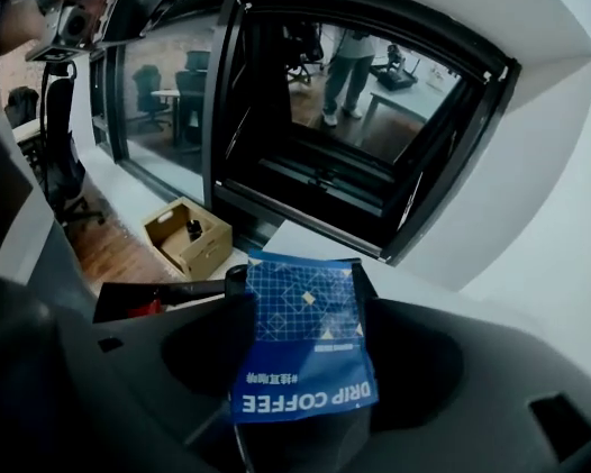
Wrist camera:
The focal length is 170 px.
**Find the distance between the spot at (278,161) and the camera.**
About 966 mm.

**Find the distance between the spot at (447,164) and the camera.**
About 357 mm.

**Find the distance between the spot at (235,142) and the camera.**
About 706 mm.

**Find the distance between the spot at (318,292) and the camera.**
About 141 mm.

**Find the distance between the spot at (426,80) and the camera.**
About 738 mm.

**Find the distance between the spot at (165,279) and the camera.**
About 836 mm.

